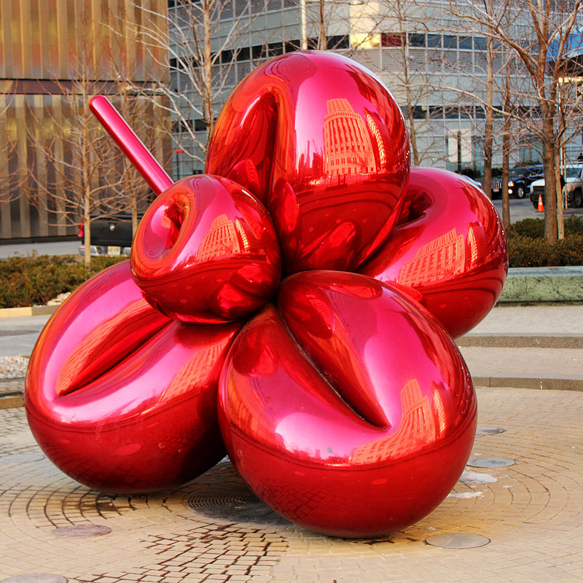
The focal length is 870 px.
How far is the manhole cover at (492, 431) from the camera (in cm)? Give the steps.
Edge pixels: (476, 431), (504, 431)
True size ≈ 24.4 cm
Apparent size = 504 − 476 = 28 px
Depth = focal length × true size ÷ apparent size = 870 × 24.4 ÷ 28 = 758.1 cm
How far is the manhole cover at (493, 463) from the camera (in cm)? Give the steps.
Edge pixels: (467, 463), (514, 462)
True size ≈ 34.2 cm
Apparent size = √((514 − 467)² + (463 − 462)²) = 47 px
Depth = focal length × true size ÷ apparent size = 870 × 34.2 ÷ 47 = 633.1 cm
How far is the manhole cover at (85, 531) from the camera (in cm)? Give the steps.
Edge pixels: (53, 532), (111, 529)
True size ≈ 33.2 cm
Apparent size = √((111 − 53)² + (532 − 529)²) = 58 px
Depth = focal length × true size ÷ apparent size = 870 × 33.2 ÷ 58 = 498.0 cm
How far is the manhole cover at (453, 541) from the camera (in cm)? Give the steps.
Edge pixels: (424, 540), (490, 540)
True size ≈ 35.1 cm
Apparent size = 490 − 424 = 66 px
Depth = focal length × true size ÷ apparent size = 870 × 35.1 ÷ 66 = 462.7 cm
